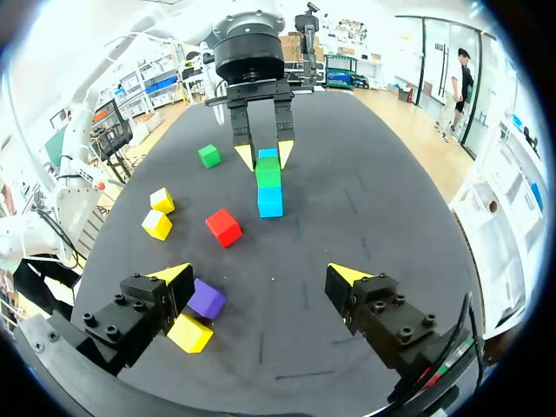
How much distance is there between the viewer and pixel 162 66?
2.802 meters

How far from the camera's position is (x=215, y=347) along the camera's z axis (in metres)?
0.141

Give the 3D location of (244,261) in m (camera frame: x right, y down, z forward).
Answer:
(-0.026, 0.069, 0.208)

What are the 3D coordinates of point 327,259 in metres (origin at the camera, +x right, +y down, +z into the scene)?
(0.070, 0.065, 0.197)

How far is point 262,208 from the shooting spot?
0.233 metres

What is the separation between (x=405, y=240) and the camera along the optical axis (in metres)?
0.192

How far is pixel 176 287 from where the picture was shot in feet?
0.253

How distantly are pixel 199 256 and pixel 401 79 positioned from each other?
208.37 inches

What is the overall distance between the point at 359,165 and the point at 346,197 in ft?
0.295

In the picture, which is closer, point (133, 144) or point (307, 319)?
point (307, 319)

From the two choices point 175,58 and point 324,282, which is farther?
point 175,58

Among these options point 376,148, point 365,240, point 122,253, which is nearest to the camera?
point 365,240

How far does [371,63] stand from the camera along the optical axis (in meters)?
2.843

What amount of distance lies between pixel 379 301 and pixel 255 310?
14.7 cm

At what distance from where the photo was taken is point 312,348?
0.435 feet

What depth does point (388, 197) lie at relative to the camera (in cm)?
24.3

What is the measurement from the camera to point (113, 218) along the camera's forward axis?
11.10 inches

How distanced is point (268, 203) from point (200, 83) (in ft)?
10.168

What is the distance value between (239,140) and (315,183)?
136 mm

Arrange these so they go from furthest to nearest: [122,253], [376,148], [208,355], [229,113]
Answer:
1. [229,113]
2. [376,148]
3. [122,253]
4. [208,355]

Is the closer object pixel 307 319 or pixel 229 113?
pixel 307 319

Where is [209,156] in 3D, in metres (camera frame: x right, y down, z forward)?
(-0.106, -0.085, 0.324)

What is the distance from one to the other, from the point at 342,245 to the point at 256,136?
0.301 metres
